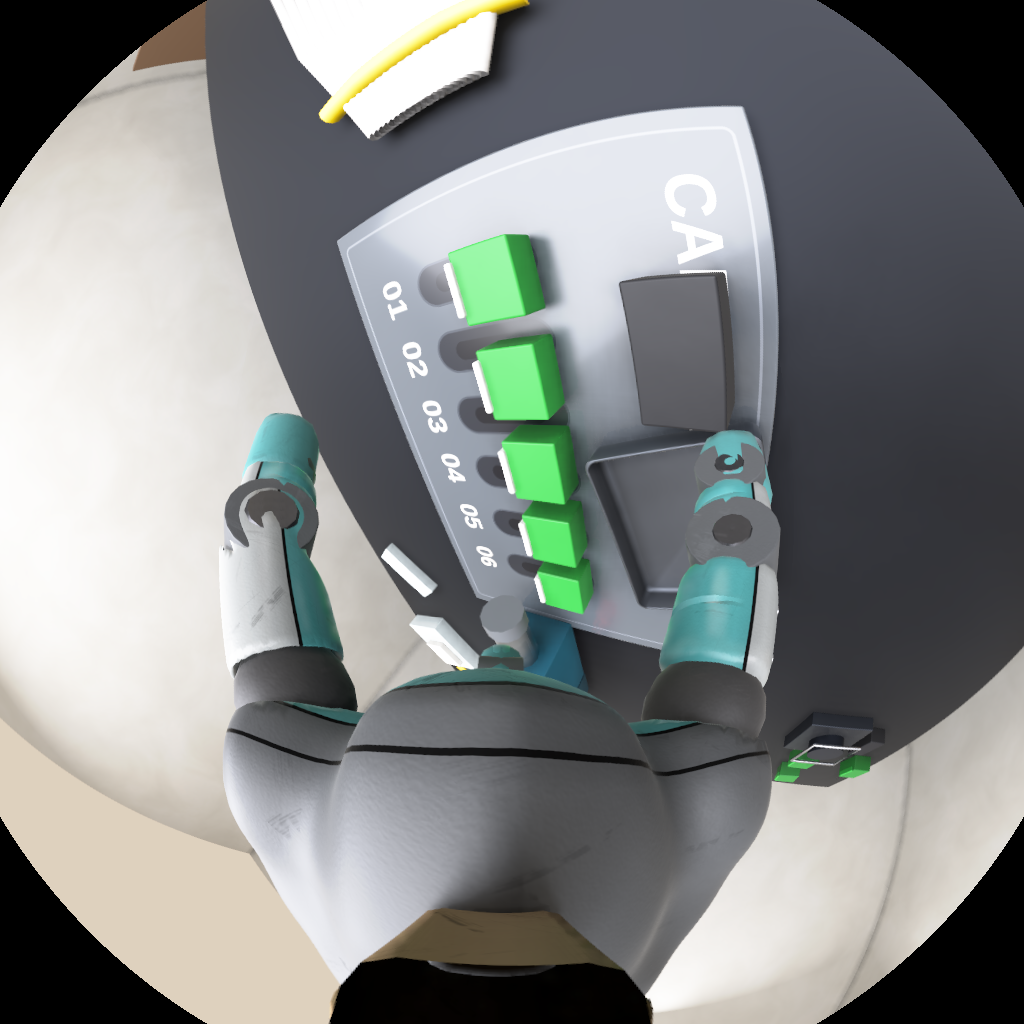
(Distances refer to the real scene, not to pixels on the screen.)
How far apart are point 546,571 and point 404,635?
94.08 inches

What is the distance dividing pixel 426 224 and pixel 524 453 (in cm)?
22.0

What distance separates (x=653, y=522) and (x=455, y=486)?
0.233 metres

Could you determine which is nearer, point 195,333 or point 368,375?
point 368,375

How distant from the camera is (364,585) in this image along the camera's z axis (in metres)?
2.117

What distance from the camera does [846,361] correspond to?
6.03 inches

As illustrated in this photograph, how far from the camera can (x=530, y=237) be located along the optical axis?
0.205 m

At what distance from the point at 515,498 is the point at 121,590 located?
179.4 centimetres

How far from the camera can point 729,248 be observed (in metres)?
0.148

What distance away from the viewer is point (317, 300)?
1.173ft

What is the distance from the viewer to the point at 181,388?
103.0cm

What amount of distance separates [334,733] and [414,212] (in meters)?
0.345

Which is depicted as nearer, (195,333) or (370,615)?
(195,333)

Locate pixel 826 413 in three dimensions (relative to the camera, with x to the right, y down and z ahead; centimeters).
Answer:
(22.8, -7.1, 18.3)

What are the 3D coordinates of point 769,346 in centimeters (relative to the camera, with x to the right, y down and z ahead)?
(16.7, -10.7, 17.3)

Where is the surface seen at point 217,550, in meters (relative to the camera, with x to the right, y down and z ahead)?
(-1.396, 0.183, 1.296)

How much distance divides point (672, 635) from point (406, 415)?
0.386 m

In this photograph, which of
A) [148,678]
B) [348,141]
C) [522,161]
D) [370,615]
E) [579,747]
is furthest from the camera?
[370,615]

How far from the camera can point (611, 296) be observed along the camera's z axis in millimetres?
210

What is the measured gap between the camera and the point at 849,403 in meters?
0.167

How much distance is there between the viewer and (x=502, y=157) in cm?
16.7

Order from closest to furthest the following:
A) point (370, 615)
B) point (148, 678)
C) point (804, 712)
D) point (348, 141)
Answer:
point (348, 141), point (804, 712), point (148, 678), point (370, 615)

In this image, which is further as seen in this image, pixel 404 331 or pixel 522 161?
pixel 404 331
